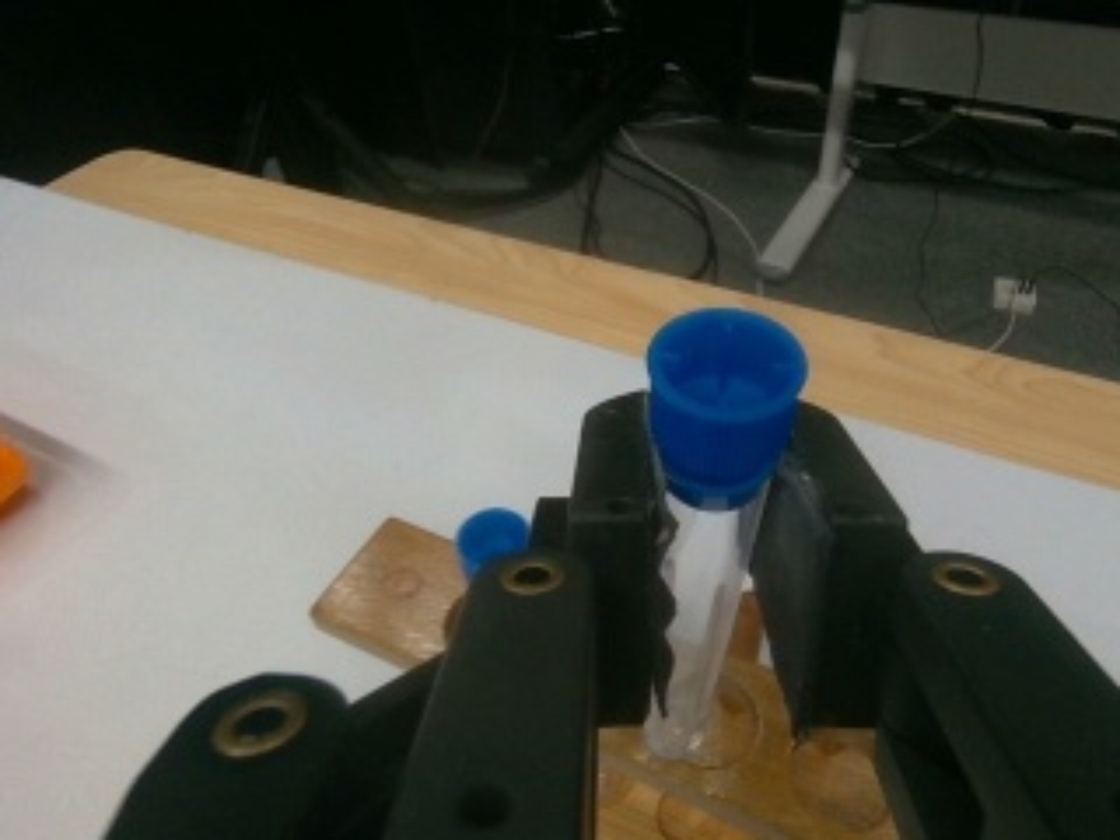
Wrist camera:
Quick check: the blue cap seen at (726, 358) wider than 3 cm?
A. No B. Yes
A
